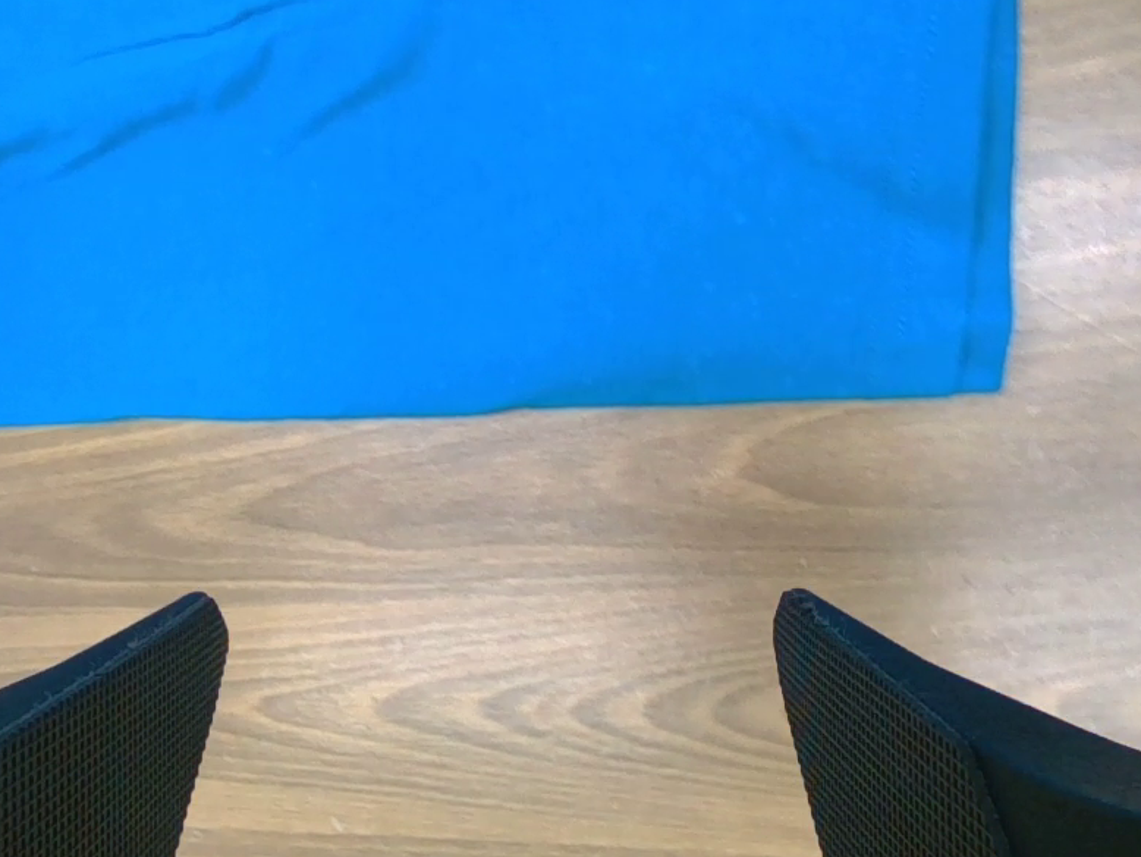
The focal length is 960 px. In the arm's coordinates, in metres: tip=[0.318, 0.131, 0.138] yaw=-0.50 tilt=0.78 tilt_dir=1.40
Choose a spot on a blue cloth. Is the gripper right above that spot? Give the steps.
Blue cloth: pixel (60, 191)
Going straight down, the gripper lands at: (655, 503)
Offset right in the picture ≈ -0.196 m
Offset up in the picture ≈ 0.098 m
Picture right, in the arm's axes = (cos(yaw), sin(yaw)) = (cos(-0.50), sin(-0.50)) = (0.878, -0.479)
Picture up, in the arm's axes = (-sin(yaw), cos(yaw)) = (0.479, 0.878)
Move = offset right × picture right + offset up × picture up = -0.196 × (0.878, -0.479) + 0.098 × (0.479, 0.878) = (-0.125, 0.180) m
Goal = tip + move = (0.318, 0.131) + (-0.125, 0.180) = (0.193, 0.311) m
Length of the move = √((-0.125)² + 0.180²) = 0.219 m
Lined up (within 0.02 m)? 0.219 ≥ 0.02, so no
